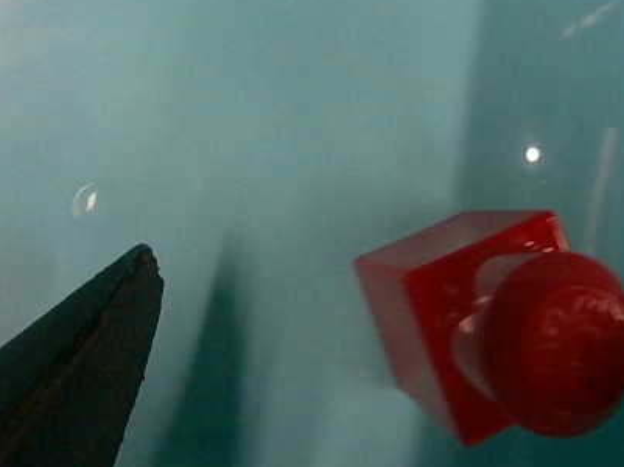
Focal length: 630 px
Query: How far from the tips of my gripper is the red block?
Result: That's about 0.7 in.
